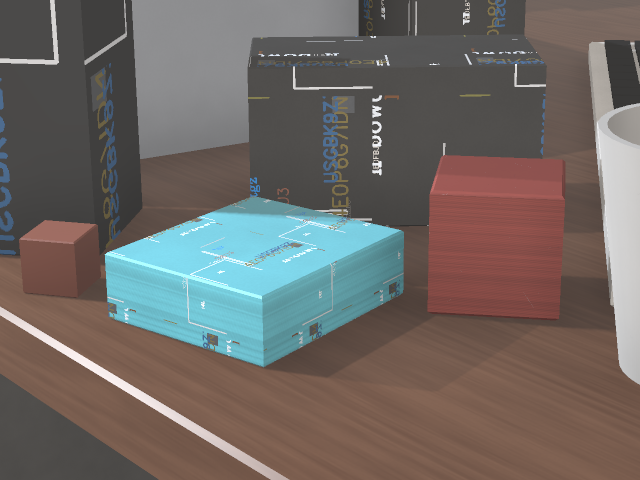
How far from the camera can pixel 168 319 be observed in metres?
0.519

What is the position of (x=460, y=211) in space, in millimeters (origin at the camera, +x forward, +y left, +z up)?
(525, -51, 10)

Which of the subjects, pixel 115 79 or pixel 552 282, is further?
pixel 115 79

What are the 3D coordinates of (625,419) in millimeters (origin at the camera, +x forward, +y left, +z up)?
(457, -97, -57)

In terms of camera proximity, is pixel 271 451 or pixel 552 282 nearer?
pixel 271 451

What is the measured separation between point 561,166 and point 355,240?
8.5 cm

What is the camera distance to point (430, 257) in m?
0.533

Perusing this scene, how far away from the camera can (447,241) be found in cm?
52.9

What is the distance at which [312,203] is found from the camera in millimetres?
632

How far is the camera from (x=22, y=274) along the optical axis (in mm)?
561

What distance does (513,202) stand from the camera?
0.520m

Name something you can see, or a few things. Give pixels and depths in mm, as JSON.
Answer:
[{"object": "block", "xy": [496, 237], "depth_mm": 526}]

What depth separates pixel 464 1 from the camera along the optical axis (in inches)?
29.69

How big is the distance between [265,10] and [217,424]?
345 millimetres

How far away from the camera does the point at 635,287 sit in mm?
467

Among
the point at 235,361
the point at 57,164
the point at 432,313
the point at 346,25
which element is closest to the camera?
the point at 235,361

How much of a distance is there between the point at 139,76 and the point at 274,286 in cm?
26.2
